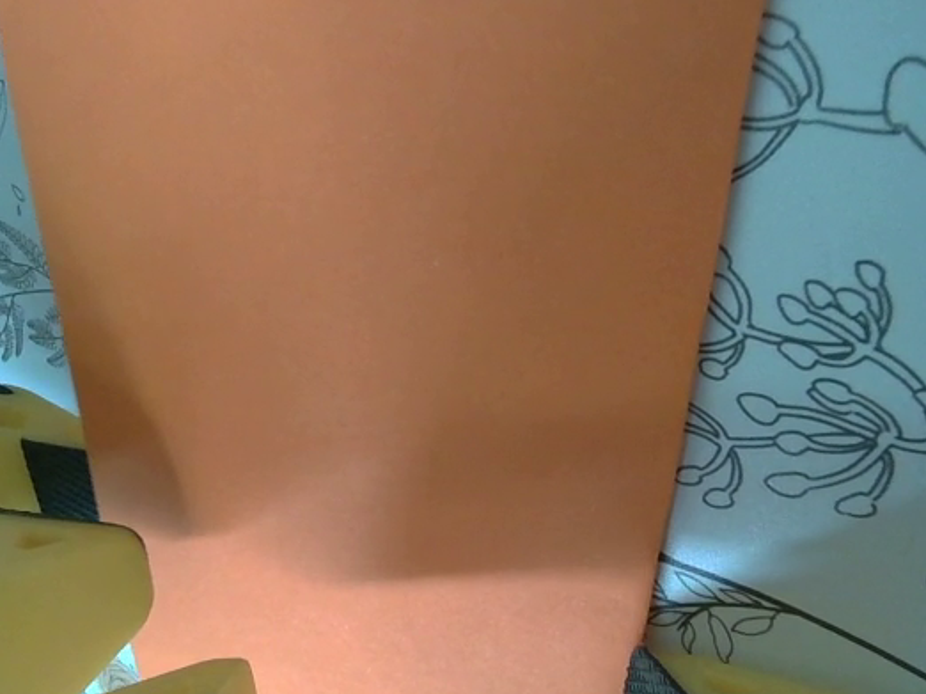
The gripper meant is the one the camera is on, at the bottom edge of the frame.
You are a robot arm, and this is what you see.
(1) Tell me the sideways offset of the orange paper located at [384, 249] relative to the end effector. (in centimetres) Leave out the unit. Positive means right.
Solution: -0.8
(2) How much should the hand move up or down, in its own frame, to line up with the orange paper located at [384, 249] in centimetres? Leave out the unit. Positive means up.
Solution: 5.5
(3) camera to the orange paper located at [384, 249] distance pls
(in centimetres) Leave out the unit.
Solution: 8.3
